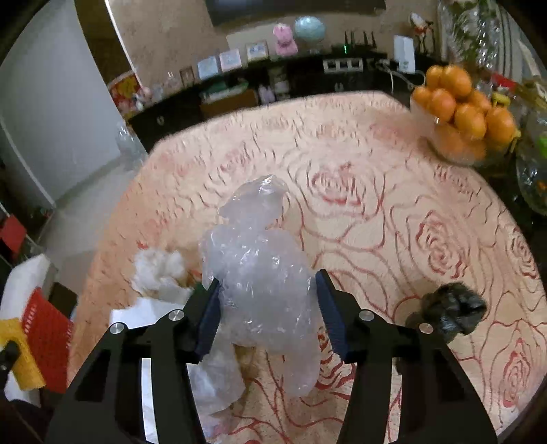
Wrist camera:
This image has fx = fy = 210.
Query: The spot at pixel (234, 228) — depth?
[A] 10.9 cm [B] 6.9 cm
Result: [A] 10.9 cm
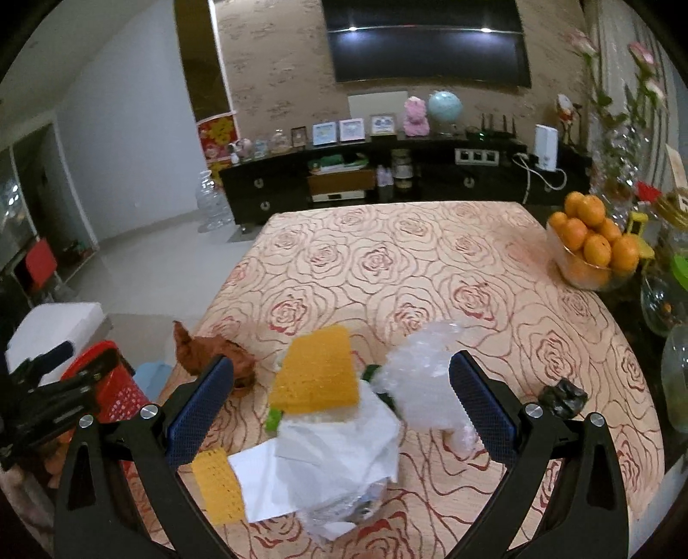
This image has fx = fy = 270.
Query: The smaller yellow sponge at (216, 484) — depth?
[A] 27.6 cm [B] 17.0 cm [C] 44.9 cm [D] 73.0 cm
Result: [B] 17.0 cm
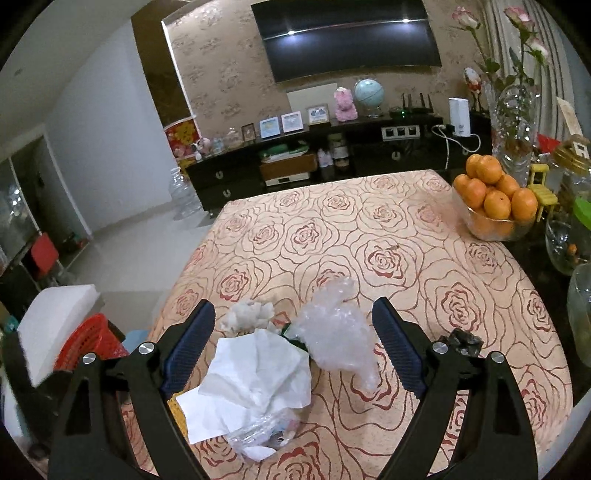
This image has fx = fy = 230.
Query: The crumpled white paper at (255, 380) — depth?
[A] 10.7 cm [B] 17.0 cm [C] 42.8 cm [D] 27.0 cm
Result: [B] 17.0 cm
